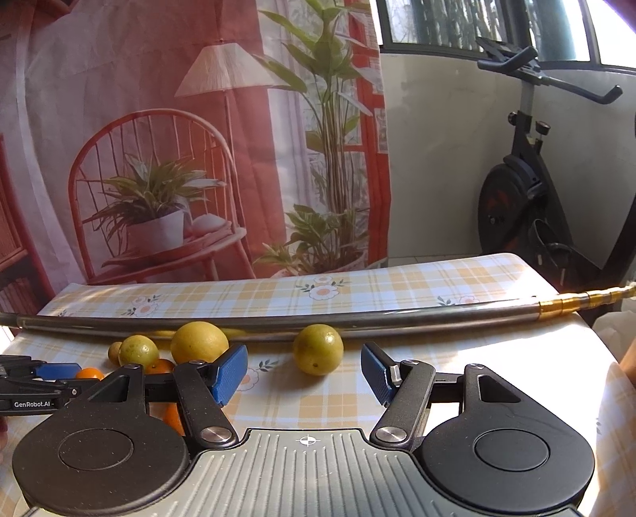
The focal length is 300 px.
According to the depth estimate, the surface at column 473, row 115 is 102.6 cm from the camera.
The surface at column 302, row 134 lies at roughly 71.3 cm from the camera.
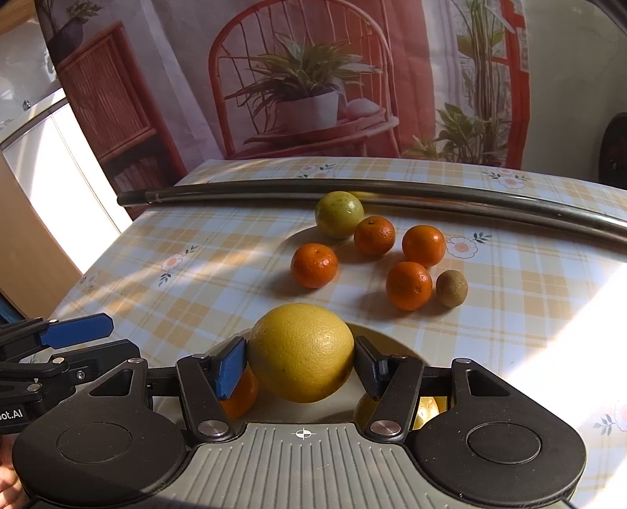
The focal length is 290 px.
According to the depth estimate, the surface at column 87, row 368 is 11.9 cm from the camera.
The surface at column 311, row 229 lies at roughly 31.4 cm from the camera.
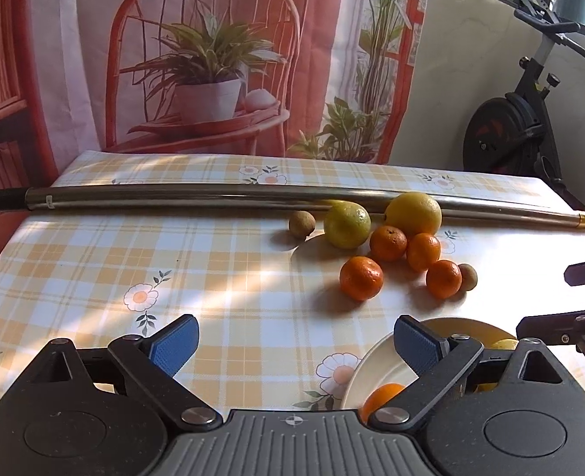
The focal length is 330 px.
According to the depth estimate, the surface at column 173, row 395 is 6.7 cm from the camera.
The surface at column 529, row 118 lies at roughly 93.2 cm from the camera.
